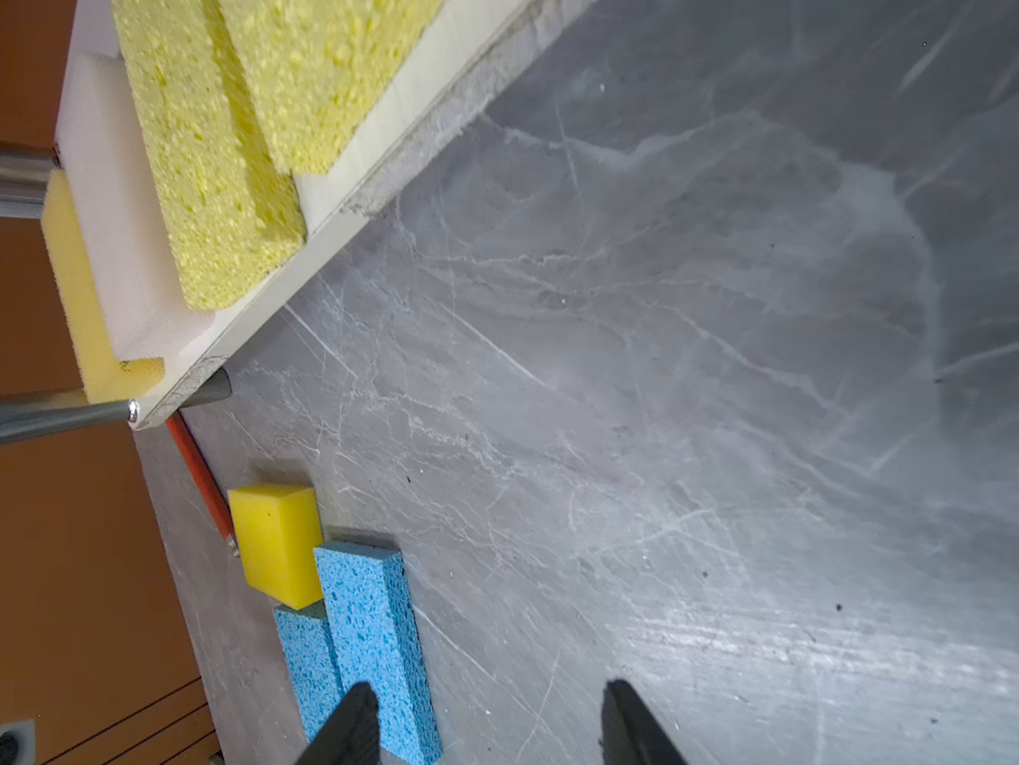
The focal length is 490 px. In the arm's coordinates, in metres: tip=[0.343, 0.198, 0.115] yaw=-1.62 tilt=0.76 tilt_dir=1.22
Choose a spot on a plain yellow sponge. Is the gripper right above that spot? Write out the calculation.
Plain yellow sponge: at (322, 53)
Spot straight below the gripper: (683, 523)
Error right in the picture: about -0.067 m
Error up in the picture: about 0.124 m
Picture right, in the arm's axes = (cos(yaw), sin(yaw)) = (cos(-1.62), sin(-1.62)) = (-0.049, -0.999)
Picture up, in the arm's axes = (-sin(yaw), cos(yaw)) = (0.999, -0.049)
Move = error right * picture right + error up * picture up = -0.067 * (-0.049, -0.999) + 0.124 * (0.999, -0.049) = (0.127, 0.061) m
Target = tip + move = (0.343, 0.198) + (0.127, 0.061) = (0.470, 0.259) m
Distance to move = sqrt(0.127^2 + 0.061^2) = 0.141 m
Lined up (within 0.02 m)? 0.141 >= 0.02, so no
